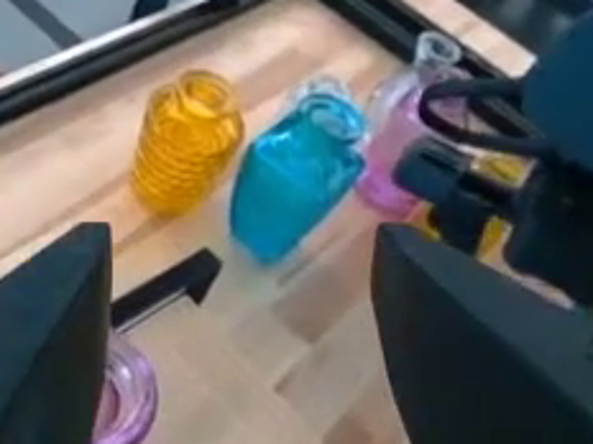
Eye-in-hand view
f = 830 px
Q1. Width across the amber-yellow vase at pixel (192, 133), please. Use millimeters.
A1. A gripper closing on the amber-yellow vase at pixel (192, 133) needs an opening of about 67 millimetres.

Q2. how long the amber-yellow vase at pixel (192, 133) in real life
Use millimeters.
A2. In real life, the amber-yellow vase at pixel (192, 133) is about 110 millimetres long.

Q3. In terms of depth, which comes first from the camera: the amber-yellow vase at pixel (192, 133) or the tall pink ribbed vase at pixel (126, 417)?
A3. In the depth comparison of the amber-yellow vase at pixel (192, 133) and the tall pink ribbed vase at pixel (126, 417), the closer one is the tall pink ribbed vase.

